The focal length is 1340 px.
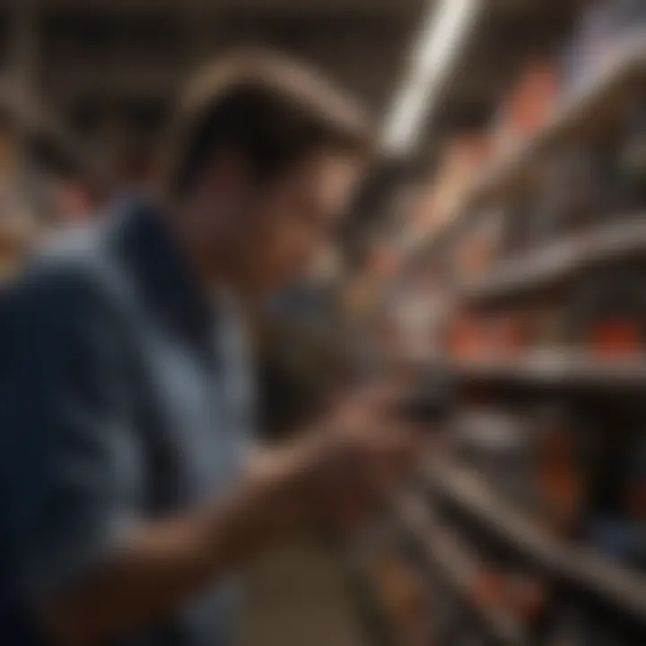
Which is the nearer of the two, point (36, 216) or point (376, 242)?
point (36, 216)

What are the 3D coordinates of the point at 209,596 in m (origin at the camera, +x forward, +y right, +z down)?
(1.85, -0.16, 0.38)

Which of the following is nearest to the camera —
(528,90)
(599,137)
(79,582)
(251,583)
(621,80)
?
(79,582)

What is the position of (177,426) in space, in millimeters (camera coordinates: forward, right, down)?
(1750, -190, 135)

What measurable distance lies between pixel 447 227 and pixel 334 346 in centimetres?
285

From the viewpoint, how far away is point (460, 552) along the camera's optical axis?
5.42 meters

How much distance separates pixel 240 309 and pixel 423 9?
536 centimetres

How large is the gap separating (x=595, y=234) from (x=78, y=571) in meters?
2.23

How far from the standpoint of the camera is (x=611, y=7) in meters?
3.36

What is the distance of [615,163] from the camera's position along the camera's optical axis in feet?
11.3

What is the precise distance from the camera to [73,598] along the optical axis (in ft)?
5.16

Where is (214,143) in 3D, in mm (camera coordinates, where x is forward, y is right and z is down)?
(1887, -152, -253)

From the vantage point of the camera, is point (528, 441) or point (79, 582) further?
point (528, 441)

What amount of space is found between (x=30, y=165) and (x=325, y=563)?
408 cm

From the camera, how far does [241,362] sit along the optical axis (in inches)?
91.5

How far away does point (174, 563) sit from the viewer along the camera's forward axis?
163 cm

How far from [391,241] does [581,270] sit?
210 inches

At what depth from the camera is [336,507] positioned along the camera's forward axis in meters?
1.70

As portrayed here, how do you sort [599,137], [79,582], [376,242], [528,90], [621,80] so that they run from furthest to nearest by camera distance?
[376,242]
[528,90]
[599,137]
[621,80]
[79,582]

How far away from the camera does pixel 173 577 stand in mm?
1627

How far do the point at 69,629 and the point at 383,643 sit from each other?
4.79m

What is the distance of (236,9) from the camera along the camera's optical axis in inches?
319

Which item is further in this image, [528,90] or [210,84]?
[528,90]
